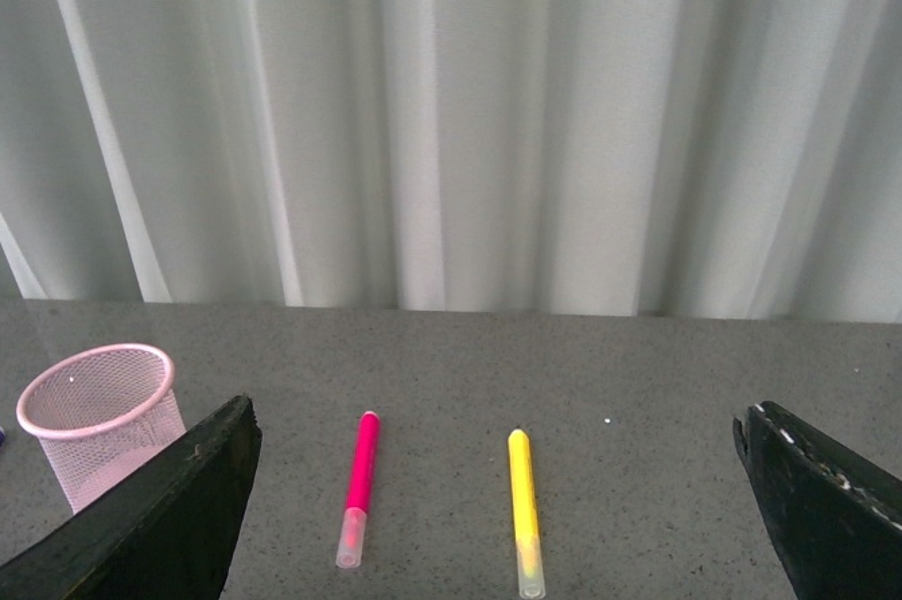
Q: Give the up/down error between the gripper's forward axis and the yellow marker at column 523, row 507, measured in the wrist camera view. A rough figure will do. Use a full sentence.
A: In the gripper's frame, the yellow marker at column 523, row 507 sits relative to its pointing line, up or down, at 26 centimetres down.
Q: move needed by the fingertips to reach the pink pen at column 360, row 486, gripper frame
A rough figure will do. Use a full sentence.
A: The displacement from the fingertips to the pink pen at column 360, row 486 in the end-effector frame is 6 centimetres to the left, 27 centimetres down and 23 centimetres forward.
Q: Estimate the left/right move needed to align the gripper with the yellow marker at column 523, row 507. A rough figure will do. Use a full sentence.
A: Compared with the fingertips, the yellow marker at column 523, row 507 sits off to the side by 5 centimetres to the right.
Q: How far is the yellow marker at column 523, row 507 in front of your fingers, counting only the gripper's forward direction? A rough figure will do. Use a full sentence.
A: The approach depth from the fingertips to the yellow marker at column 523, row 507 is about 21 centimetres.
